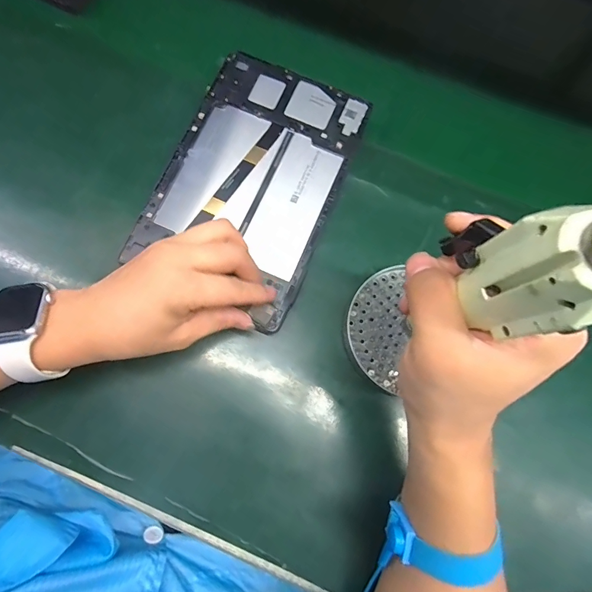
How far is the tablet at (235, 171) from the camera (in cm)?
34.7
